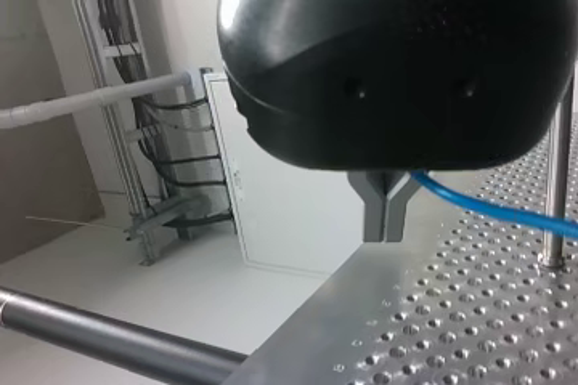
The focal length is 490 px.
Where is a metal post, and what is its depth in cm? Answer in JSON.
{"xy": [170, 358], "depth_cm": 31.2}
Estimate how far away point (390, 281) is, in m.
0.32
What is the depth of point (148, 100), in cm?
186.8
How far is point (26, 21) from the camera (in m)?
2.08
